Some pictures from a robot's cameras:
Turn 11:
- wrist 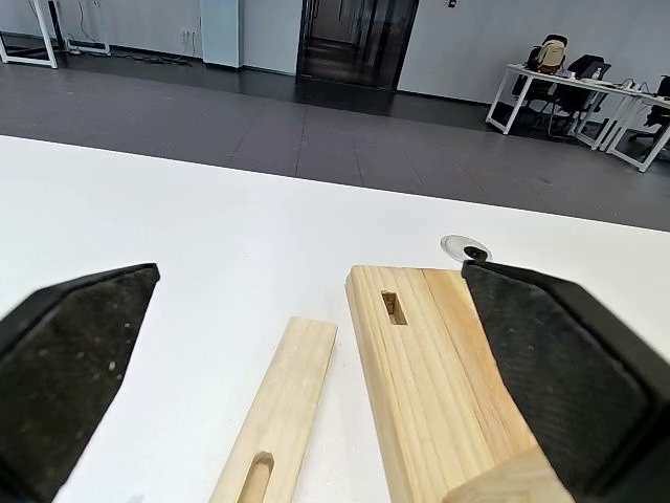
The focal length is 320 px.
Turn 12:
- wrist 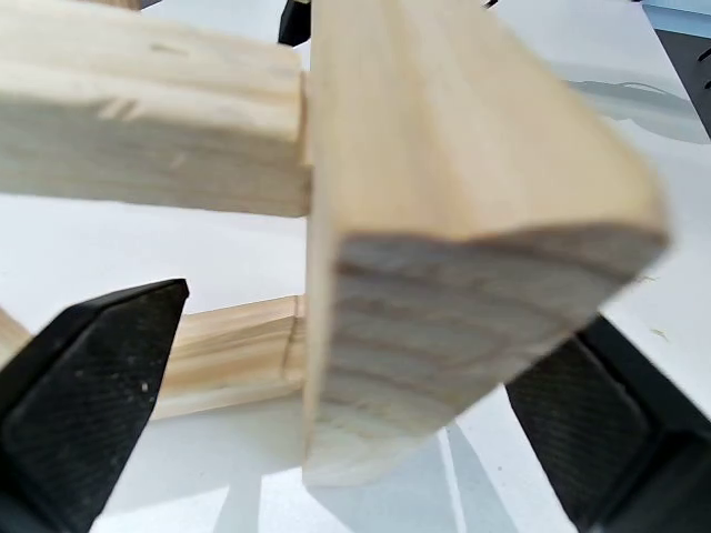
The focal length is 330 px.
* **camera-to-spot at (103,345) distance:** 0.065 m
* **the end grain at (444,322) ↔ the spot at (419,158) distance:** 0.024 m
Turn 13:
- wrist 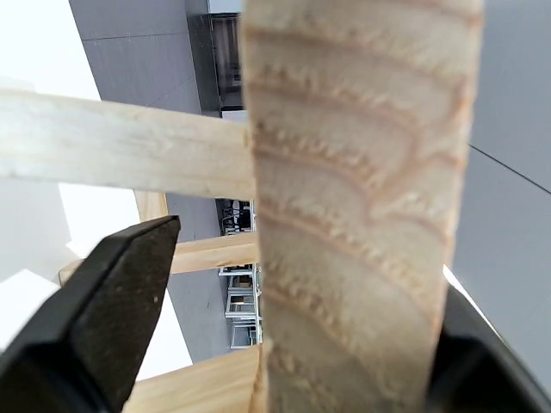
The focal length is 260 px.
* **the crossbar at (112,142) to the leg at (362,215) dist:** 0.063 m
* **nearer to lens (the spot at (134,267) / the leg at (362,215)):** The leg at (362,215)
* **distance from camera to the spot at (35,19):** 0.206 m
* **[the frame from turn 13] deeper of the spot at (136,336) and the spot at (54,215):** The spot at (54,215)
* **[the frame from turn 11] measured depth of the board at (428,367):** 0.218 m
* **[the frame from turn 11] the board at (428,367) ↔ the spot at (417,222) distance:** 0.277 m
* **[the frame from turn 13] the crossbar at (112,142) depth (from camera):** 0.066 m
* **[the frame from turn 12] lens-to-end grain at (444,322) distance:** 0.050 m
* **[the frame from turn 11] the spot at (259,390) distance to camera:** 0.208 m
